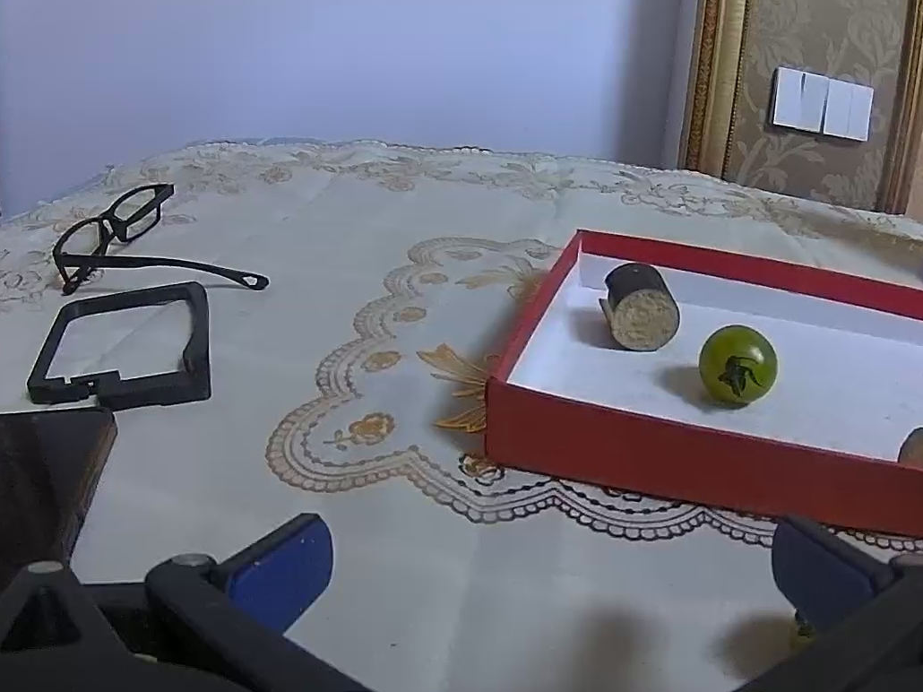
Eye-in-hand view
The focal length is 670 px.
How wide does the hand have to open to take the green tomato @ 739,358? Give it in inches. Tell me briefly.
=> Around 1.3 inches across.
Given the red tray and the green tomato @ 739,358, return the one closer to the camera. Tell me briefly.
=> Looks like the green tomato.
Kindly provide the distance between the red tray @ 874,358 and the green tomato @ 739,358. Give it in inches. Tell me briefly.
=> Best guess: 4.9 inches.
